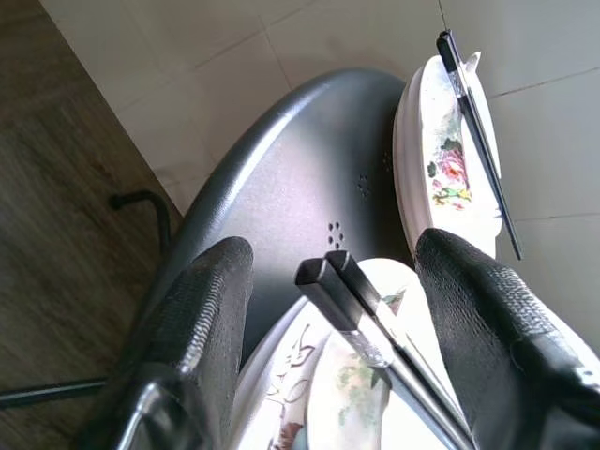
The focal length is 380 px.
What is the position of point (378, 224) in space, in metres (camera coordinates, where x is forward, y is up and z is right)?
(0.252, -0.002, 0.052)

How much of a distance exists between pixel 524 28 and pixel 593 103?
119mm

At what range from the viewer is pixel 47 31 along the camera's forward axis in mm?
793

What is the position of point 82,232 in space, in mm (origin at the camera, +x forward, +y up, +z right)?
(788, -25, -452)

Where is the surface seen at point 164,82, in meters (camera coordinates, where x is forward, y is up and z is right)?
(0.766, 0.280, -0.273)

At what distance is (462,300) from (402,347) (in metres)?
0.060

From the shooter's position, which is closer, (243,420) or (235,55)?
(243,420)

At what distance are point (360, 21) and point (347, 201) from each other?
0.367 meters

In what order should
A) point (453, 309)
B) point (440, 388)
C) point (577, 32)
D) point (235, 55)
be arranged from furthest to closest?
point (235, 55) > point (577, 32) > point (440, 388) > point (453, 309)

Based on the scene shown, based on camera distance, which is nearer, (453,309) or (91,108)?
(453,309)

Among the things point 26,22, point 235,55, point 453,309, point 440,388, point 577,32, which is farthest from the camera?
point 26,22

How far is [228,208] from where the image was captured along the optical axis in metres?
0.150

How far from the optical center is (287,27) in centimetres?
54.3

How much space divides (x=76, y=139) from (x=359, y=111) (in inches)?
29.79

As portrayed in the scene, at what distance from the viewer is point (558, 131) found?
46.8 cm

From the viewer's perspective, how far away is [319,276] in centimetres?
9.6

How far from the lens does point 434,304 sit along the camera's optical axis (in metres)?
0.093

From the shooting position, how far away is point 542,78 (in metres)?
0.443

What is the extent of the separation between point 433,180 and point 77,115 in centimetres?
80.7

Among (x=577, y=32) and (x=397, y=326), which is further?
(x=577, y=32)

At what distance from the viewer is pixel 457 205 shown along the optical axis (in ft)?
0.916

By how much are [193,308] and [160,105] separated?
83.4cm

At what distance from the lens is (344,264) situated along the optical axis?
102mm
